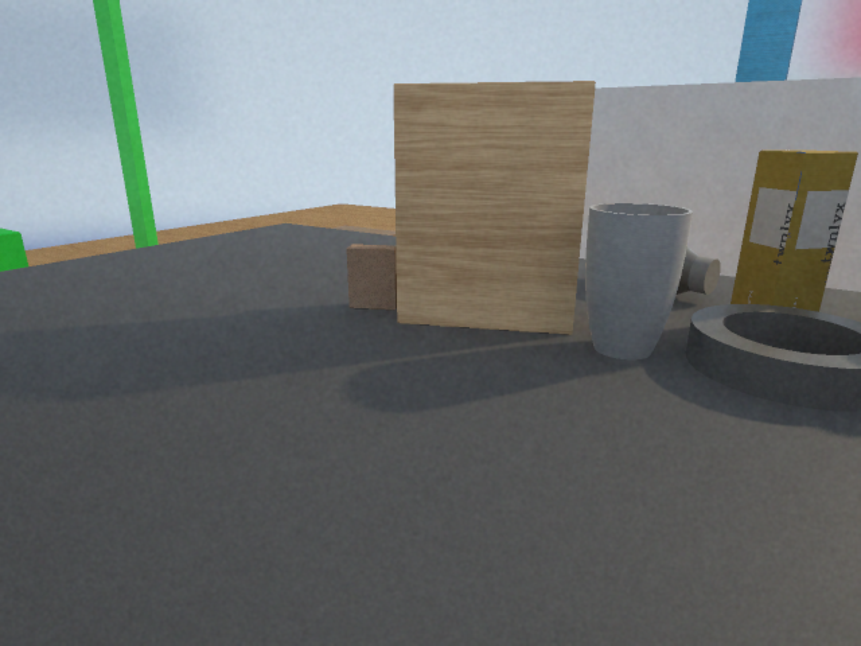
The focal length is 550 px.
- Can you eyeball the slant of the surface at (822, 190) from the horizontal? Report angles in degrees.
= 90
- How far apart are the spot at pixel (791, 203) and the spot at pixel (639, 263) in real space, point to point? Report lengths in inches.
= 5.1
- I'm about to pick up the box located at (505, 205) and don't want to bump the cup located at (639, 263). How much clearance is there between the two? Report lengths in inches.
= 0.3
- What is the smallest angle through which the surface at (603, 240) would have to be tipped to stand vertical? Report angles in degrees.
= 1
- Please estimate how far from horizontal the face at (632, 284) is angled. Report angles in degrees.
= 85
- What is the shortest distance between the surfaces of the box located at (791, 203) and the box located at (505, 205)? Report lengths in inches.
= 4.7
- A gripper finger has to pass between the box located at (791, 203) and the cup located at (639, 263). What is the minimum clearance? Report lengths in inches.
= 3.2
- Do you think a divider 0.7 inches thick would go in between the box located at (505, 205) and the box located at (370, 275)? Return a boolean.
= False
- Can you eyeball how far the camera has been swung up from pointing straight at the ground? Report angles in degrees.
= 71
